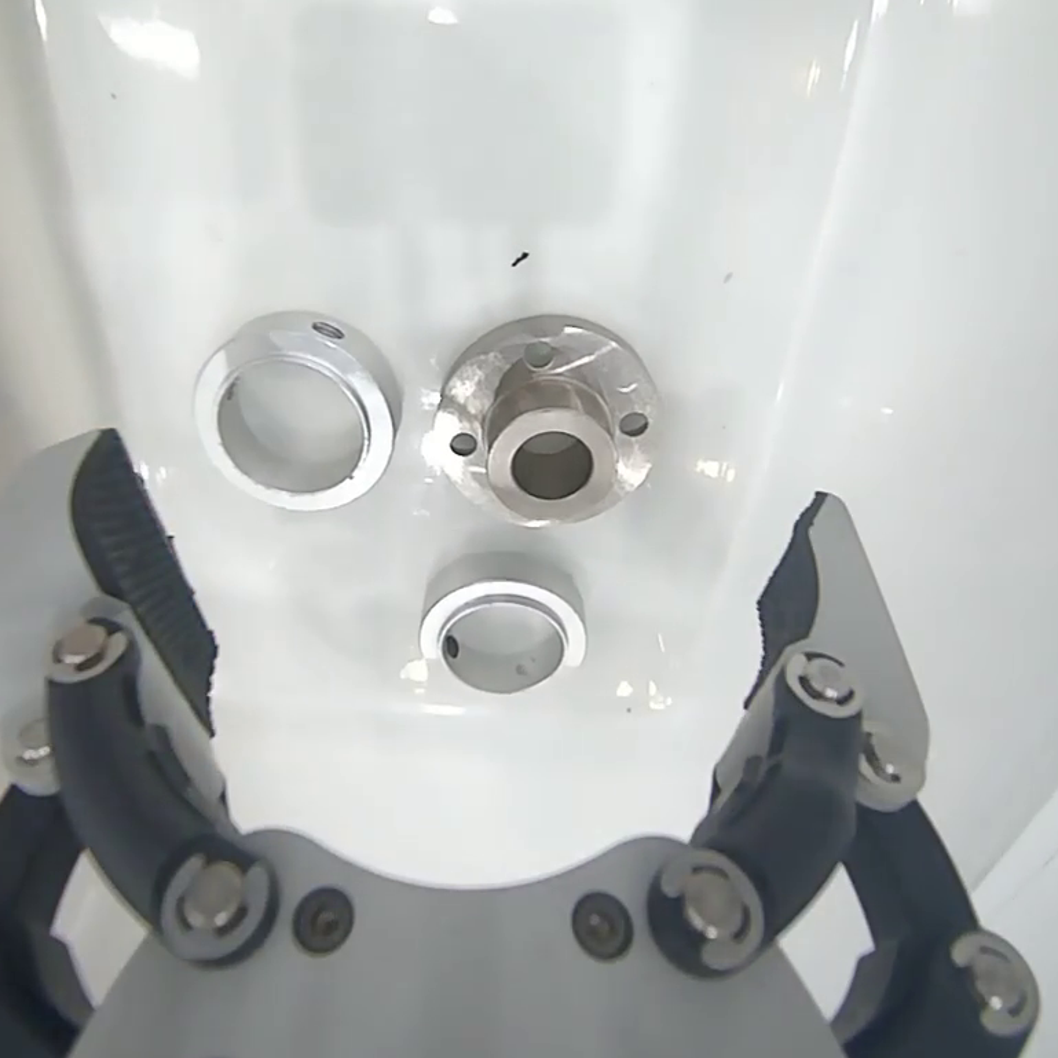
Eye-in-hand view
Q: How wide should I open the fingers to get around the flanged hub seen at <484, 388>? Roughly is fine. Spell it out.
A: Six centimetres
Q: Can you tell me whether the flanged hub seen at <484, 388> or the white tabletop seen at <568, 69> is closer to the camera?
A: The white tabletop
Q: Please tell me the depth of the smaller collar seen at <501, 584> as seen from the camera. Roughly is fine. Spell it out.
A: Nineteen centimetres
